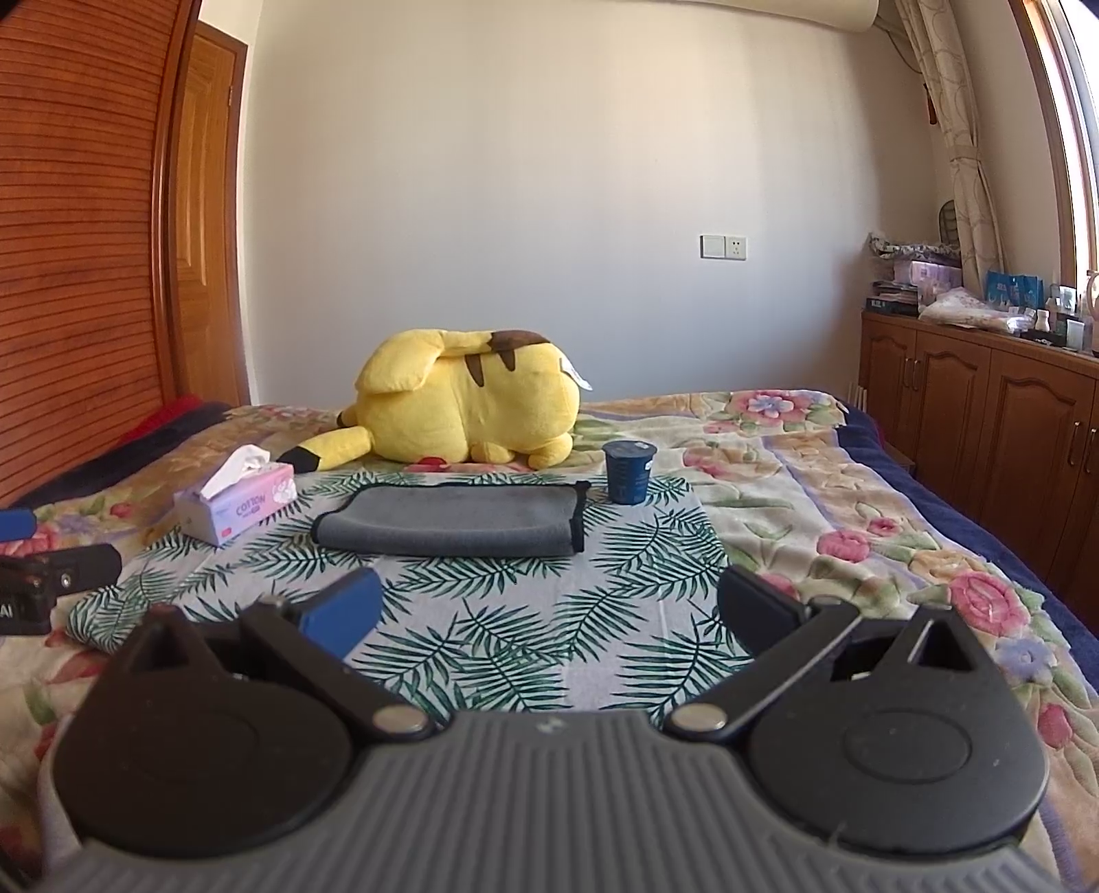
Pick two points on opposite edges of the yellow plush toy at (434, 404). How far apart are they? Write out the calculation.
Actual size ≈ 21.6 cm
Edges: (433, 329), (435, 456)
Size in pixels = √((435 - 433)² + (456 - 329)²) = 127 px
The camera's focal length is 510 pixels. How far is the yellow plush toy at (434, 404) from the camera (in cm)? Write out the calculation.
Distance from the camera = focal length × actual size / size in pixels = 510 × 21.6 / 127 = 86.7 cm
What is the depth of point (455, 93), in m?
1.53
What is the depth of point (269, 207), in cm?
169.7
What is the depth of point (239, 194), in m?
1.65
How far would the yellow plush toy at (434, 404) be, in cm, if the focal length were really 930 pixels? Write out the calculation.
Distance from the camera = focal length × actual size / size in pixels = 930 × 21.6 / 127 = 158.2 cm
